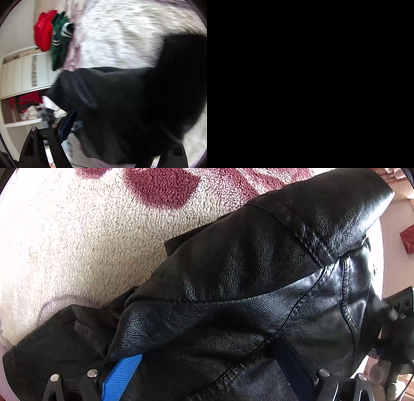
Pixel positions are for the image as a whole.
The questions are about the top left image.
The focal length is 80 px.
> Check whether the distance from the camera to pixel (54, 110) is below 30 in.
Yes
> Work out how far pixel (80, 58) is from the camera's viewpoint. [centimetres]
23.1 cm
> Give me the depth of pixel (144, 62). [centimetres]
9.3 cm
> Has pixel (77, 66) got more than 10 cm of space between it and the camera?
Yes
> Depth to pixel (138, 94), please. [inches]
3.2 in
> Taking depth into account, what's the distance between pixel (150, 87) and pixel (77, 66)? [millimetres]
244 mm
